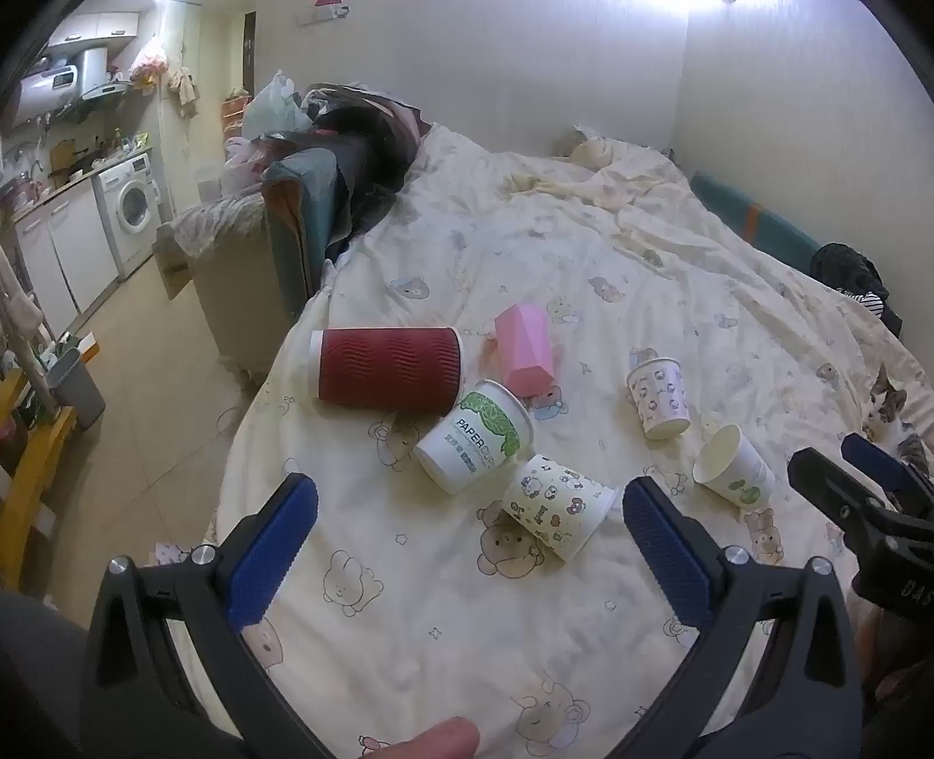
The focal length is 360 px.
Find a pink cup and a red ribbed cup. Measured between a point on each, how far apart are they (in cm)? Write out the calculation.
Pink cup: at (523, 341), depth: about 37.9 cm
Red ribbed cup: at (387, 370), depth: about 28.9 cm
Offset across the image: about 12.9 cm
Depth offset = 37.9 - 28.9 = 9.0 cm
Distance = sqrt(offset across the image^2 + depth offset^2) = sqrt(12.9^2 + 9.0^2) = 15.7 cm
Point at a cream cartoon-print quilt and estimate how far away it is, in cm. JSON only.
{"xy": [403, 618], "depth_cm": 20.1}
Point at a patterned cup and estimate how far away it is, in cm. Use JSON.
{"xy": [657, 386], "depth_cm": 34.4}
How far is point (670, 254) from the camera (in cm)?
72.2
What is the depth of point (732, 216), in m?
1.056
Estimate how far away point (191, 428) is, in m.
0.859
